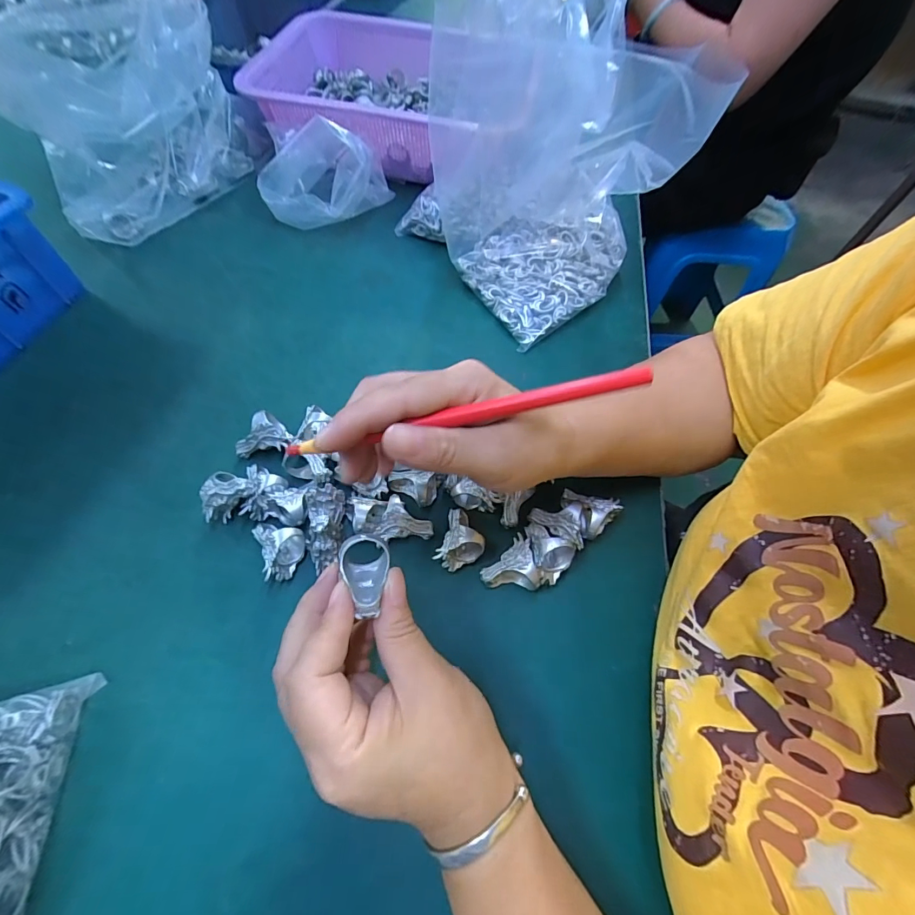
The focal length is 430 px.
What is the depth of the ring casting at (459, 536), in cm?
28.1
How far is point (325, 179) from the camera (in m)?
0.395
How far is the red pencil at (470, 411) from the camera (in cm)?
19.6
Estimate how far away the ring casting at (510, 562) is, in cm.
27.9
